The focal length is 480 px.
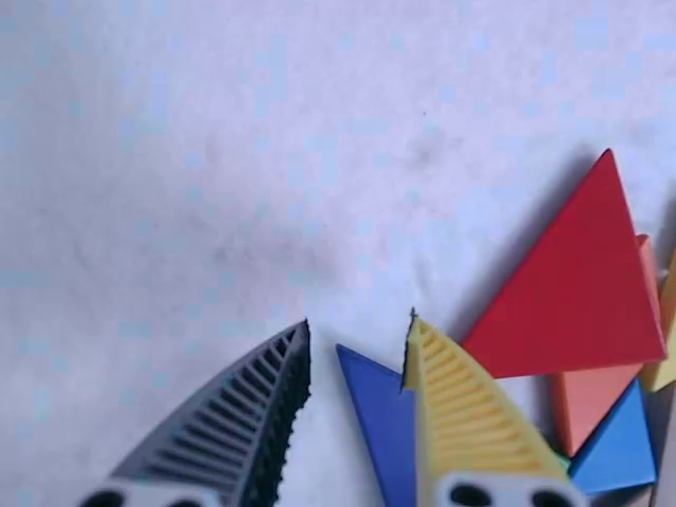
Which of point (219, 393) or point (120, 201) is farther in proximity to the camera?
point (120, 201)

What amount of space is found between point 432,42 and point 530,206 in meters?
0.061

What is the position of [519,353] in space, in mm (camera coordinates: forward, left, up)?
(146, -55, -30)

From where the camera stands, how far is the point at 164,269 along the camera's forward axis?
145 millimetres

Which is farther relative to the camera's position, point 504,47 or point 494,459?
point 504,47

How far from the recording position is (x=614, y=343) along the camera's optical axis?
0.146 m

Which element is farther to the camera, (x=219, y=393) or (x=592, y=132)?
(x=592, y=132)

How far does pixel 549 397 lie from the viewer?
0.154 metres

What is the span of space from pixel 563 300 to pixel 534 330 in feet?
0.041

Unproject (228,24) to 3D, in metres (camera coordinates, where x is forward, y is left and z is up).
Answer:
(0.147, 0.034, 0.071)

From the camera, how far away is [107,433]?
144 millimetres

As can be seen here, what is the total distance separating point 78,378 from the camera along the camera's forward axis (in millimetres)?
144

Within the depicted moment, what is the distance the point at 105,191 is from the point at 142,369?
0.179 ft

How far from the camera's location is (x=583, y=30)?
156 mm

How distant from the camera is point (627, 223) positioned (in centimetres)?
14.7

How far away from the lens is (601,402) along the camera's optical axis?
0.148 metres

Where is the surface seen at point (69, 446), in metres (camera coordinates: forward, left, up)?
(0.144, 0.081, -0.057)

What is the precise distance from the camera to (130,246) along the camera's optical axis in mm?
145

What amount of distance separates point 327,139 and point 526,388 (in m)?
0.101

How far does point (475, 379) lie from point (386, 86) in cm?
9.4

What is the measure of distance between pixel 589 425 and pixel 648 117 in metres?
0.101
